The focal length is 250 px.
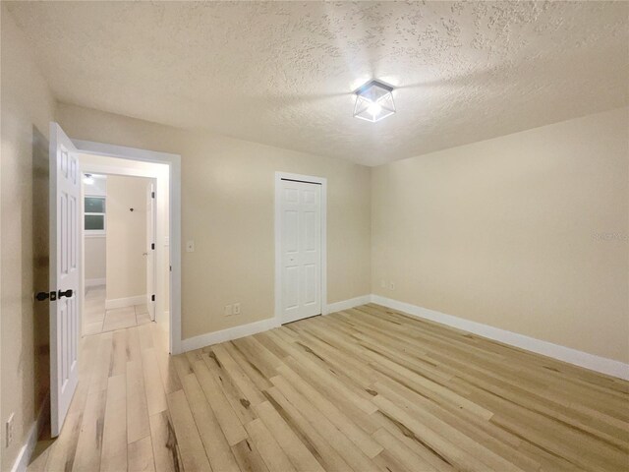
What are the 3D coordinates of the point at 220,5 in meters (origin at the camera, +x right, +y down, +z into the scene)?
(-0.47, -1.15, 1.27)

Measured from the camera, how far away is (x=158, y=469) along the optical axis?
4.75 ft

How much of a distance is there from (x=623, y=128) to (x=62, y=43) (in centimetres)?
444

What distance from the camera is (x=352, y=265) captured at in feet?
14.7

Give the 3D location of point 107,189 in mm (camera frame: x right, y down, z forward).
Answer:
(-3585, -809, 4402)

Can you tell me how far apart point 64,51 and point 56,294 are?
5.05 ft

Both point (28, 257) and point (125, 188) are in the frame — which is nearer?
point (28, 257)

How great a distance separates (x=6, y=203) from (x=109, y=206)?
3707mm

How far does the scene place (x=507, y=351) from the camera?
2869mm

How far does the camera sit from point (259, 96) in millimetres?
2141

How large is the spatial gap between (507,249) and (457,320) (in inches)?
45.5

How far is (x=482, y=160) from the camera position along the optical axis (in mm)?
3270

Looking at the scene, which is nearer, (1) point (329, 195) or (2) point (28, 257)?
(2) point (28, 257)

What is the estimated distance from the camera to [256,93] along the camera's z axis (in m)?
2.09

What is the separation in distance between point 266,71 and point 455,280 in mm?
3424

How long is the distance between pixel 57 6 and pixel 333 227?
351 centimetres

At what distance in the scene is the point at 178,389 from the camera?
2.18 m

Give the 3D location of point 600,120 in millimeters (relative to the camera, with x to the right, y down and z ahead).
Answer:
(2764, -1114, 2451)

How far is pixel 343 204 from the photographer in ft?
14.3

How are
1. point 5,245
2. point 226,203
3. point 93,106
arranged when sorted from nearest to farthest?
1. point 5,245
2. point 93,106
3. point 226,203

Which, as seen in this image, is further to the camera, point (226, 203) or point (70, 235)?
point (226, 203)

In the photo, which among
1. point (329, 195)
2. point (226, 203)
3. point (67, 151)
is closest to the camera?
point (67, 151)

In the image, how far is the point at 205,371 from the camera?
8.08 feet
